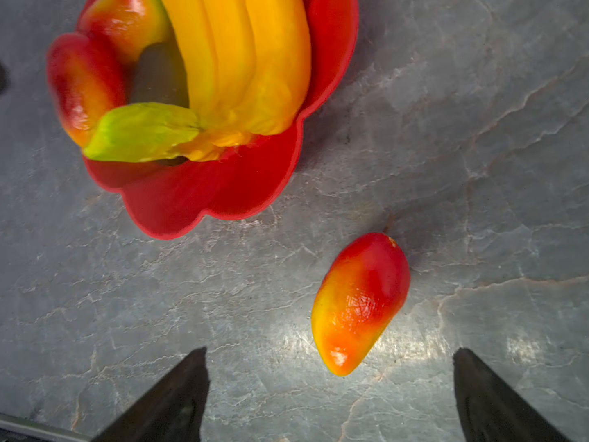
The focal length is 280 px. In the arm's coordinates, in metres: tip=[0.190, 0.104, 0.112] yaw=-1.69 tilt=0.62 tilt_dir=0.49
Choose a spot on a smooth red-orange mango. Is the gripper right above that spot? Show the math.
Smooth red-orange mango: pixel (363, 292)
Where the gripper would land: (367, 311)
Gap right in the picture: about -0.002 m
Gap up in the picture: about 0.009 m
Picture right, in the arm's axes = (cos(yaw), sin(yaw)) = (cos(-1.69), sin(-1.69)) = (-0.119, -0.993)
Picture up, in the arm's axes = (-sin(yaw), cos(yaw)) = (0.993, -0.119)
Move = gap right * picture right + gap up * picture up = -0.002 * (-0.119, -0.993) + 0.009 * (0.993, -0.119) = (0.009, 0.001) m
Target = tip + move = (0.190, 0.104) + (0.009, 0.001) = (0.199, 0.105) m
Length of the move = sqrt(0.009^2 + 0.001^2) = 0.009 m
Lined up (within 0.02 m)? 0.009 < 0.02, so yes
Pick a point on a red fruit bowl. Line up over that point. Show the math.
Red fruit bowl: pixel (232, 188)
Where the gripper would land: (367, 311)
Gap right in the picture: about -0.102 m
Gap up in the picture: about 0.066 m
Picture right, in the arm's axes = (cos(yaw), sin(yaw)) = (cos(-1.69), sin(-1.69)) = (-0.119, -0.993)
Picture up, in the arm's axes = (-sin(yaw), cos(yaw)) = (0.993, -0.119)
Move = gap right * picture right + gap up * picture up = -0.102 * (-0.119, -0.993) + 0.066 * (0.993, -0.119) = (0.078, 0.093) m
Target = tip + move = (0.190, 0.104) + (0.078, 0.093) = (0.268, 0.197) m
Length of the move = sqrt(0.078^2 + 0.093^2) = 0.121 m
Lined up before moving (within 0.02 m)? 0.121 >= 0.02, so no
